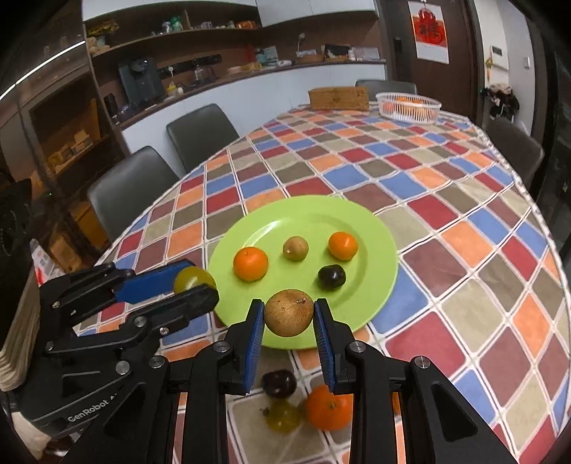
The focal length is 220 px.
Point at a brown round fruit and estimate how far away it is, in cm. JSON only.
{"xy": [288, 313], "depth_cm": 11.0}
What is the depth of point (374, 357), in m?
0.071
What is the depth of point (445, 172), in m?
0.348
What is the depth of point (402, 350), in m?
0.166
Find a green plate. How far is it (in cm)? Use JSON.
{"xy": [312, 218], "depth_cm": 30.1}
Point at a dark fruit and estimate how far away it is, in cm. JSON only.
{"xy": [278, 384], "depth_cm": 15.2}
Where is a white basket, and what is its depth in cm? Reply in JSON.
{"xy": [401, 107], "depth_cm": 60.4}
